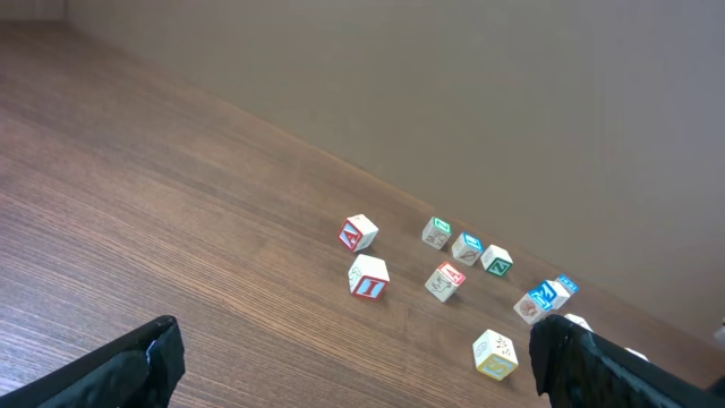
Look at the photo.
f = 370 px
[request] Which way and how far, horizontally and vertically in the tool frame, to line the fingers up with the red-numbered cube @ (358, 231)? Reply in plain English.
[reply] To center the red-numbered cube @ (358, 231) on the tool axis, the gripper moves 0.6 centimeters left and 13.6 centimeters down.
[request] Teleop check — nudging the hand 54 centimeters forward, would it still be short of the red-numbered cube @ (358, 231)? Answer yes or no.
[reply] No
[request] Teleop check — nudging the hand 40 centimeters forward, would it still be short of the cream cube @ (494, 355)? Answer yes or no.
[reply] No
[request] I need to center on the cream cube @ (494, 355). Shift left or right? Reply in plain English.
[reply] The cream cube @ (494, 355) lies to the gripper's right.
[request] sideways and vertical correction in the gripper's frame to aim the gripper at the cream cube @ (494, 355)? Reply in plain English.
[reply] The alignment correction needed for the cream cube @ (494, 355) in the gripper's frame is 12.3 centimeters right and 20.7 centimeters down.
